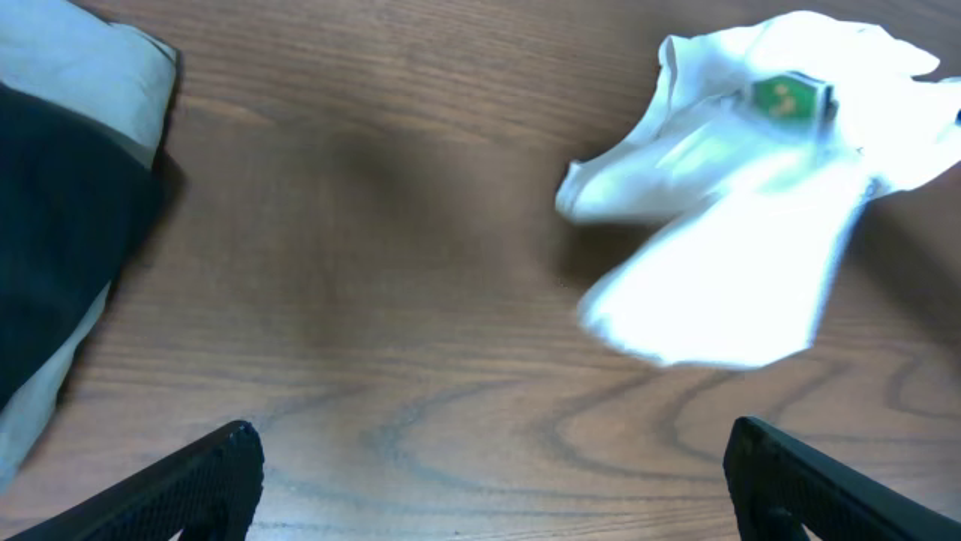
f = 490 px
lateral delta fingertips to the white garment at pixel [84, 62]
[centimeters] Digits only. Positive means left.
+22.7
After a 6.9 cm push forward along its pointing axis, is the end effector still shy of the black garment at pixel [81, 196]? Return a boolean.
true
quick check: the black garment at pixel [81, 196] left or right of the tool tip
left
